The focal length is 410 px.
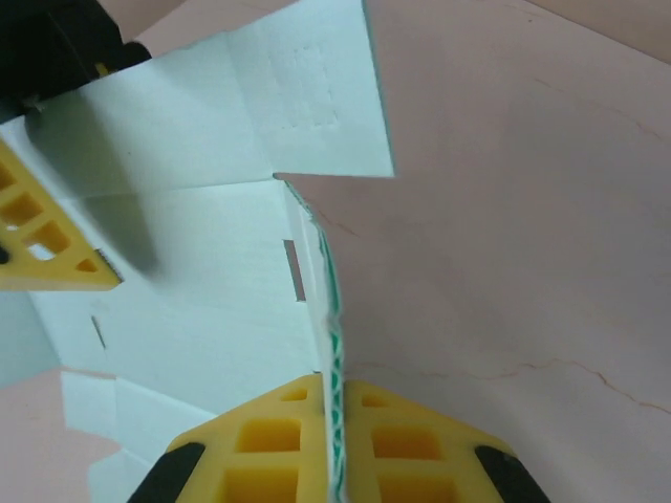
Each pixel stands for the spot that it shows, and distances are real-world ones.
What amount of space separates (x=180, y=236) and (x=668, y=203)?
1.043ft

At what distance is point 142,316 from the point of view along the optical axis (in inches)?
7.30

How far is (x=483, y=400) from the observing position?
0.861ft

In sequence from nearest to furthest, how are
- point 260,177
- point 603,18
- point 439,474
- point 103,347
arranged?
1. point 439,474
2. point 260,177
3. point 103,347
4. point 603,18

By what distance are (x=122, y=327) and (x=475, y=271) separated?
23.0 cm

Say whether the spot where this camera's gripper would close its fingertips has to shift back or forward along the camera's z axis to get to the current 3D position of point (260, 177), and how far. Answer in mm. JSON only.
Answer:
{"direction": "forward", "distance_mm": 22}

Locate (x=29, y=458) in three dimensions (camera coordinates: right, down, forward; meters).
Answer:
(-0.247, 0.168, 0.332)

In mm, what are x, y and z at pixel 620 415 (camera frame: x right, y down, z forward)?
(168, 96, 240)

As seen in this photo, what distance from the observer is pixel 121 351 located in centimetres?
20.9

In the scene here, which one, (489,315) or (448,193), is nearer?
(489,315)

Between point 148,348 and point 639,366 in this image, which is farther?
point 639,366

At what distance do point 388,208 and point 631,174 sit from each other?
0.588 ft

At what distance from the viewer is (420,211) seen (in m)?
0.33

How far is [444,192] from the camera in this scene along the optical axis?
33.4cm

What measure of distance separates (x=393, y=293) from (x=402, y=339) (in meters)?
0.04

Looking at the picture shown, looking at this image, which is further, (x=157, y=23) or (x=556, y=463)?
(x=157, y=23)

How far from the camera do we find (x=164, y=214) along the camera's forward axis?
147 mm

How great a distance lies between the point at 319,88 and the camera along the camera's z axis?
0.293 ft

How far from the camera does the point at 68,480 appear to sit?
31.4cm

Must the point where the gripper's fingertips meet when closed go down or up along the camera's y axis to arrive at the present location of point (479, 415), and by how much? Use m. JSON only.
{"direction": "down", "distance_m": 0.070}

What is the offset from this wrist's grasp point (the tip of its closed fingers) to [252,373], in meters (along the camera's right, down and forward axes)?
(-0.033, 0.013, 0.064)

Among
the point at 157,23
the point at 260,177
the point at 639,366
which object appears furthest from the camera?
the point at 157,23

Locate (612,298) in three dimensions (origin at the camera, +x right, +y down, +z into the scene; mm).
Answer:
(183, 31, 267)

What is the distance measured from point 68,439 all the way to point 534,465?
0.34 m

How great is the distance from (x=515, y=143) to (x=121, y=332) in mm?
314

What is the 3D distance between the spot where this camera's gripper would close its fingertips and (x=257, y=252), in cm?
5.7

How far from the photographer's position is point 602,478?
0.754 feet
